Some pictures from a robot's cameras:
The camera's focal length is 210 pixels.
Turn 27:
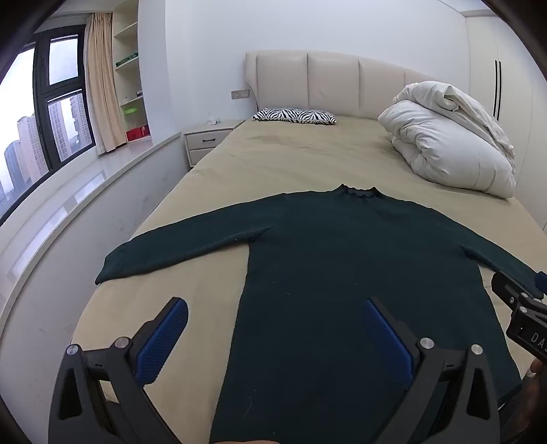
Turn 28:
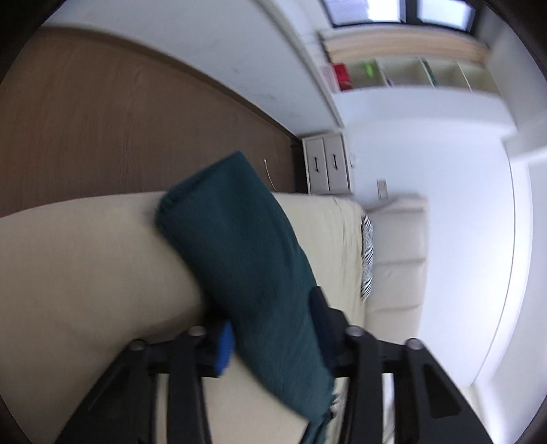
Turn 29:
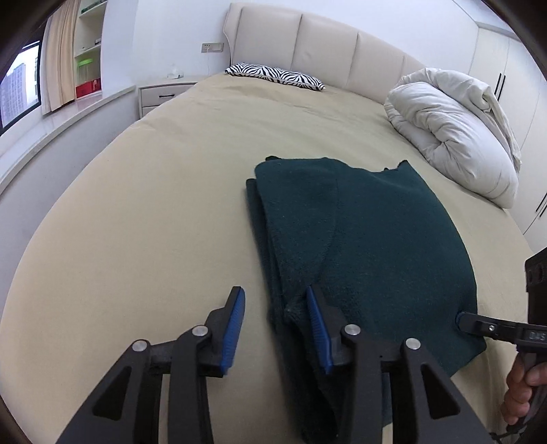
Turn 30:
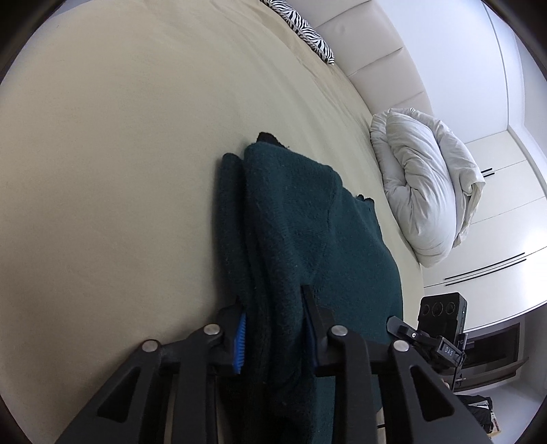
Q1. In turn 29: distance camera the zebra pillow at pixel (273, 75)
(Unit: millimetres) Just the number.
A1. 951

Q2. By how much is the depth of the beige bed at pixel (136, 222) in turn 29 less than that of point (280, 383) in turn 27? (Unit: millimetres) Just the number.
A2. 32

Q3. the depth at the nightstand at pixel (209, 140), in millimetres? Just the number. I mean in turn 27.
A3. 1687

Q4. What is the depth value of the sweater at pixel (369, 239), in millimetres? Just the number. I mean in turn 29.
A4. 175

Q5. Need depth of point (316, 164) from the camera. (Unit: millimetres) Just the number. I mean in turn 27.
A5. 658

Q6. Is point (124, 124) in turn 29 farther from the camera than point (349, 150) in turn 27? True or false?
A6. true

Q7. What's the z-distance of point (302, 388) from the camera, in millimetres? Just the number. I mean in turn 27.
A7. 187

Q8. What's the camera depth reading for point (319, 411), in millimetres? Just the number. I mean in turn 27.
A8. 164

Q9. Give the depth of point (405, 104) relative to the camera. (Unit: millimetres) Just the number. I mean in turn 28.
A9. 1260

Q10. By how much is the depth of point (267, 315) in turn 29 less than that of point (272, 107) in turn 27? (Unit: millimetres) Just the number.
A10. 1461

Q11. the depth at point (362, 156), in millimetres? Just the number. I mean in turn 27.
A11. 752

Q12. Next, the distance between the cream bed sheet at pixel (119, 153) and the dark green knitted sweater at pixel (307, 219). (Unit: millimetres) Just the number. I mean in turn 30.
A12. 120

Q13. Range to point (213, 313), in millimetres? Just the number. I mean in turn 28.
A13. 94

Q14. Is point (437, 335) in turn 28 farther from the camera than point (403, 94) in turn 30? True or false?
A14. true

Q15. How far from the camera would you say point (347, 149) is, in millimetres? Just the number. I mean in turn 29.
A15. 365

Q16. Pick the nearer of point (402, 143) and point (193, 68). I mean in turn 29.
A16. point (402, 143)

